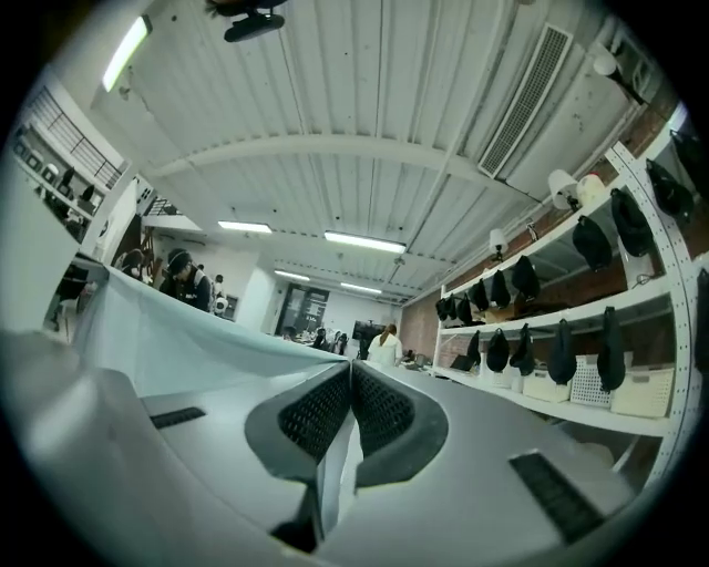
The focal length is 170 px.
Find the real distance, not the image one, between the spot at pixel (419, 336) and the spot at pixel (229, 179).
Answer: Approximately 500.7 cm.
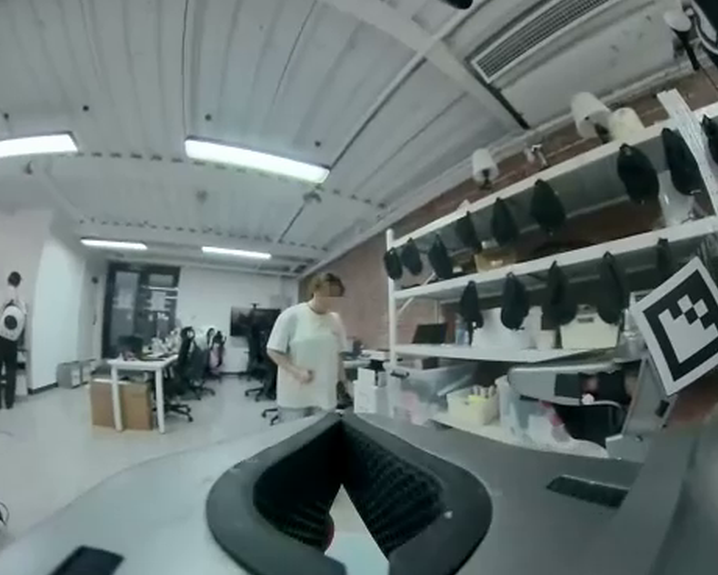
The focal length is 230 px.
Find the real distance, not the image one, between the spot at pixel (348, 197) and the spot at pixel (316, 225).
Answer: Approximately 97.4 cm.
